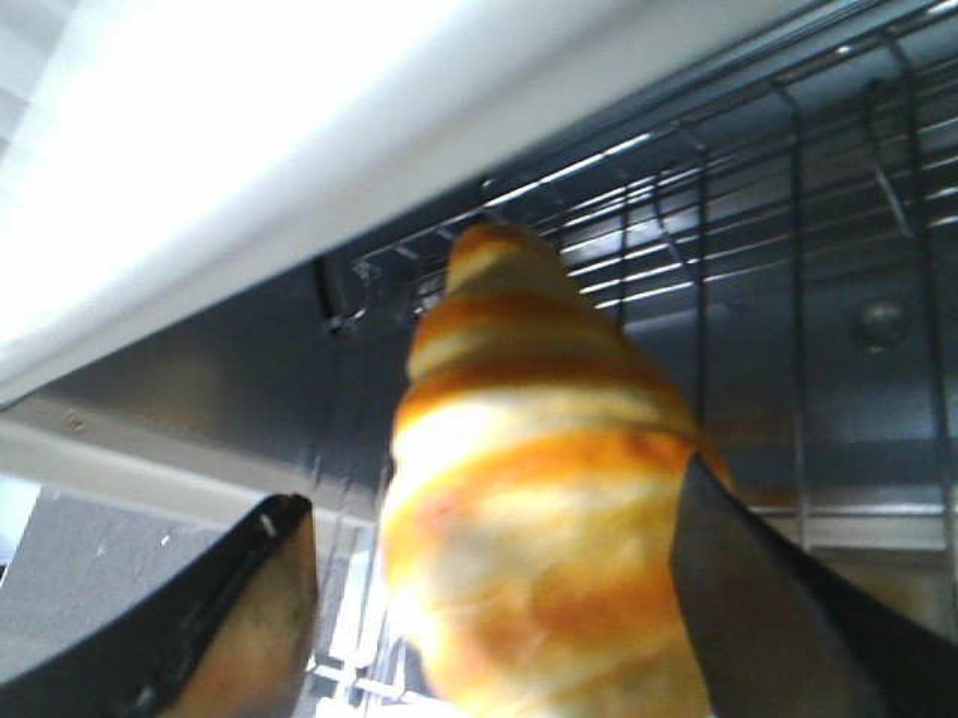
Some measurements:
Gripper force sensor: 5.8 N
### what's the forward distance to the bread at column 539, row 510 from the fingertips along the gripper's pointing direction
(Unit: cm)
0.9 centimetres

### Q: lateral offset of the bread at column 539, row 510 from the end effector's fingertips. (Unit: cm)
right by 0.8 centimetres

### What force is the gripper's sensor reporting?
5.8 N

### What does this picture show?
A croissant-like pastry sits between two dark gripper fingers, in front of a metal wire rack, with a blurry white surface above.

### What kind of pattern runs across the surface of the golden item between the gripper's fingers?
Darker orange-brown bands

